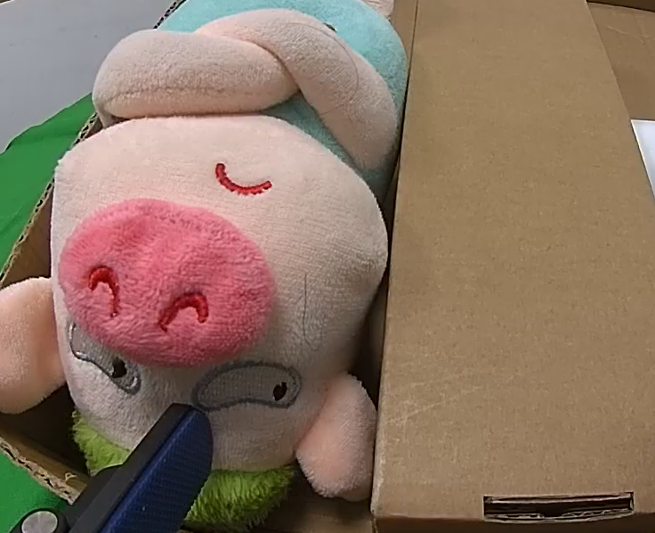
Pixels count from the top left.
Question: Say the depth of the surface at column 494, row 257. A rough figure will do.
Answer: 4 inches.

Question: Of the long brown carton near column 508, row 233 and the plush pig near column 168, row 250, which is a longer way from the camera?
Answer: The long brown carton.

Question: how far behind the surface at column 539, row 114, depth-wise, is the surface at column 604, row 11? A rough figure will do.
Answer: 6 inches.

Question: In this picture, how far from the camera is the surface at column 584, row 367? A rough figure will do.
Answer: 4 inches.

